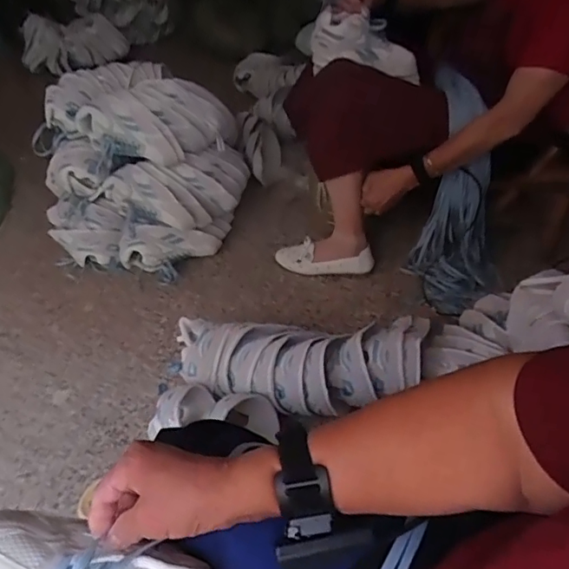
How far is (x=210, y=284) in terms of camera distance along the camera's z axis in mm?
1209

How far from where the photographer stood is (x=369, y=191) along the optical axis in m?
1.099

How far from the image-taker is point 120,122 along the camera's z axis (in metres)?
1.180

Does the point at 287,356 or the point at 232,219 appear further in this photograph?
the point at 232,219

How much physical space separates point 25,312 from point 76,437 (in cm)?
40.5

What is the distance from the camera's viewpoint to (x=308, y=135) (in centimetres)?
111.1

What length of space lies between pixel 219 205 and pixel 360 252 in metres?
0.373

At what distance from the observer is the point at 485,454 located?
12.39 inches

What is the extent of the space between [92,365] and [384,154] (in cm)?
75.5

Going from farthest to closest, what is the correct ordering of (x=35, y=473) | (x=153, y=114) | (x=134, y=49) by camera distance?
(x=134, y=49)
(x=153, y=114)
(x=35, y=473)

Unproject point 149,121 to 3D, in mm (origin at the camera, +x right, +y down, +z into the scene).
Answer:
(-308, -372, 1183)

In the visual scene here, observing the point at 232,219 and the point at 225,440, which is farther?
the point at 232,219

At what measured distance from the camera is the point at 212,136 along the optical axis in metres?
1.306

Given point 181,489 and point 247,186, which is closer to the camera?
point 181,489

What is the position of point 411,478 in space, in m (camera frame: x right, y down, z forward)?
(0.081, 0.124, 0.331)

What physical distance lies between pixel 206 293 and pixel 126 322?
0.190 metres

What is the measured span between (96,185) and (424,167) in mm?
769

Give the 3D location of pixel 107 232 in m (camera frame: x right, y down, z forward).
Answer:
(-0.437, -0.129, 1.275)

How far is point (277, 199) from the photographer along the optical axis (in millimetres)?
1459

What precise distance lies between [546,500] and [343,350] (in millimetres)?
652

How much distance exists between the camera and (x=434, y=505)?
0.331m

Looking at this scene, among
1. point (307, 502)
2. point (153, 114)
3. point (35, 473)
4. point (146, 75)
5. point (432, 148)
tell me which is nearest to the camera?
point (307, 502)

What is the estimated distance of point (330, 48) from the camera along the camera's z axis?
1.068 m
